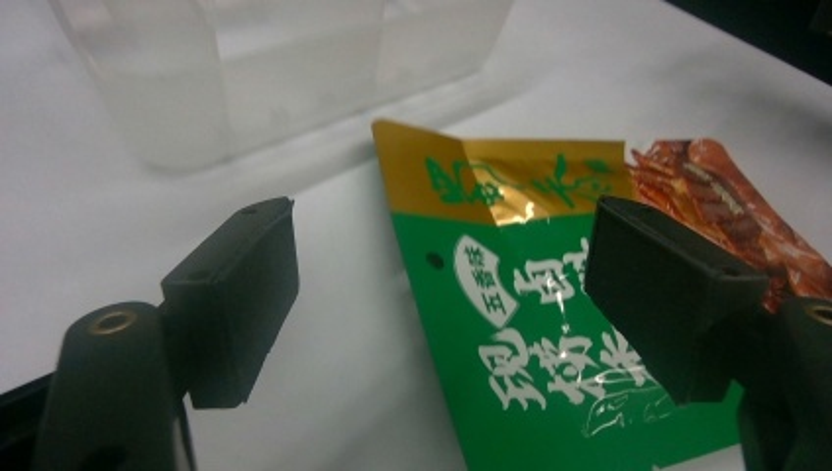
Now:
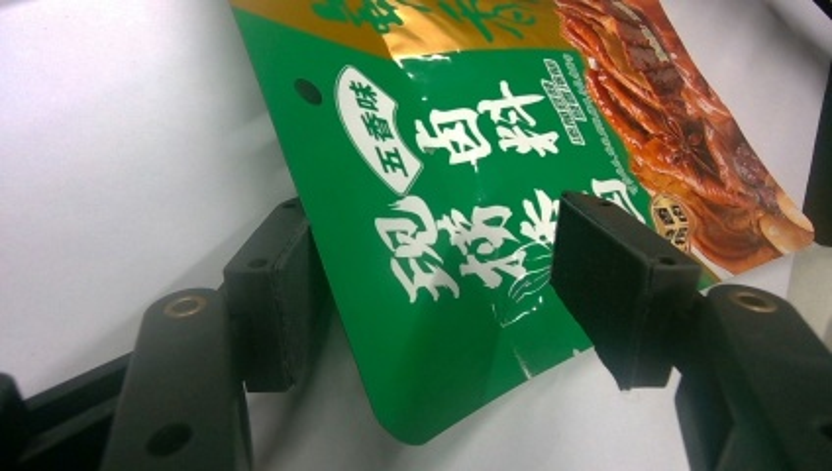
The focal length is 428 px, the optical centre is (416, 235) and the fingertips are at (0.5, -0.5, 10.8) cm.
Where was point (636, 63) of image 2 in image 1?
[709, 217]
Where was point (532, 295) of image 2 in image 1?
[612, 411]
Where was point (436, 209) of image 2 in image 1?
[529, 338]
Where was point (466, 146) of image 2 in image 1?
[553, 289]
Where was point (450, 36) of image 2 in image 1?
[540, 205]
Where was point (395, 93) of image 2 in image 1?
[498, 250]
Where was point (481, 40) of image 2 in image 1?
[565, 207]
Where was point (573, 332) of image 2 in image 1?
[652, 448]
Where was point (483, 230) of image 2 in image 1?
[568, 356]
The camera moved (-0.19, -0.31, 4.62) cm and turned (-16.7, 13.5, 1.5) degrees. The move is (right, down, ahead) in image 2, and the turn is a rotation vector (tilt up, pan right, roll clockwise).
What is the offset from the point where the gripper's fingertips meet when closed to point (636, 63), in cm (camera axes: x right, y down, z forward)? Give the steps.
In image 1: (709, 217)
Lens distortion: small
Without the rotation = (709, 217) rotated by (16.7, -13.5, -1.5) degrees = (588, 90)
Parallax in x = 588 - 636 = -48 px
Pixels from centre = 588 - 416 = 172 px
Depth = (focal length · move right - pixels from centre · move ahead) / parallax = (428 · (-0.19) - 172 · 4.62) / (-48) = (-81.32 - 794.64) / (-48) = -875.96 / (-48) = 18.2 cm
Right of the camera ≈ 9.5 cm
Down from the camera ≈ -7.4 cm
From the fingertips = (right, down, depth) - fingertips = (9.5, -7.4, 18.2) - (0.5, -0.5, 10.8) = (9.0, -6.9, 7.4) cm
If I closed now, would that point be between the fingertips? no
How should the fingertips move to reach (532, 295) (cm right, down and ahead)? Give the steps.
In image 1: (612, 411)
Lens distortion: small
Without the rotation = (612, 411) rotated by (16.7, -13.5, -1.5) degrees = (493, 267)
Parallax in x = 493 - 532 = -39 px
Pixels from centre = 493 - 416 = 77 px
Depth = (focal length · move right - pixels from centre · move ahead) / parallax = (428 · (-0.19) - 77 · 4.62) / (-39) = (-81.32 - 355.74) / (-39) = -437.06 / (-39) = 11.2 cm
Right of the camera = (x - centre x) · depth / focal length = (532 - 416) · 11.2 / 428 = 3.0 cm
Down from the camera = (y - centre y) · depth / focal length = (295 - 235) · 11.2 / 428 = 1.6 cm
From the fingertips = (right, down, depth) - fingertips = (3.0, 1.6, 11.2) - (0.5, -0.5, 10.8) = (2.5, 2.1, 0.4) cm
If I closed now, would that point be between the fingertips? no
